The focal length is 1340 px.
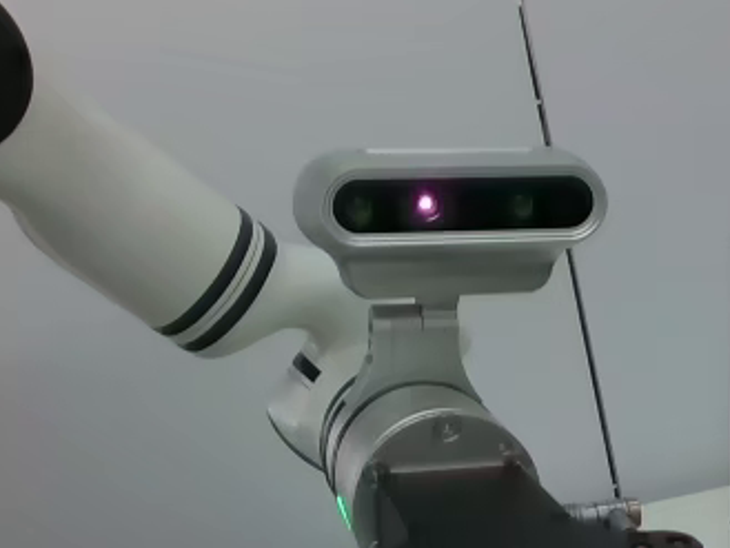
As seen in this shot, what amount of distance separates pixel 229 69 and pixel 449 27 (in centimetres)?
12.9

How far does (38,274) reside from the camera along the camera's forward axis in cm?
81.9

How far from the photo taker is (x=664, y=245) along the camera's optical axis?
806mm

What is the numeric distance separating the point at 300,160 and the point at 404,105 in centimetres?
6.9

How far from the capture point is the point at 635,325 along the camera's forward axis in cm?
81.3

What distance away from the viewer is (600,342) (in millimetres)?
815

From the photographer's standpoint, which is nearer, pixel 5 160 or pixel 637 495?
pixel 5 160

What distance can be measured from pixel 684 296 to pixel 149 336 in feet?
1.066

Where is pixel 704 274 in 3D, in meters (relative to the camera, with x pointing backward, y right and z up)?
(-0.808, 0.206, 0.000)

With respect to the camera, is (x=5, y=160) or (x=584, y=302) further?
(x=584, y=302)

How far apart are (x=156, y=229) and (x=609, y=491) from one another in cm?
42.5

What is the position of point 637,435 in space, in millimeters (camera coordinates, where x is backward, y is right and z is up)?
(-821, 169, -100)

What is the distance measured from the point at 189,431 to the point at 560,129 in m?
0.289

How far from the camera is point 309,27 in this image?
0.794m

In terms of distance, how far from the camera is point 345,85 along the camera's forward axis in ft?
2.615

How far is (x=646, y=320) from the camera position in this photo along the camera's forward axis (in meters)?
0.813

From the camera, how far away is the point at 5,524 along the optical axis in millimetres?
834

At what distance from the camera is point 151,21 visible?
2.614 ft

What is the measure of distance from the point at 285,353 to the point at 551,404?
6.56 inches

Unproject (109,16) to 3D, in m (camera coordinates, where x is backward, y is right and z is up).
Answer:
(-0.797, -0.144, 0.146)

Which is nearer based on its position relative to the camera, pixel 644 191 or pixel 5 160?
pixel 5 160
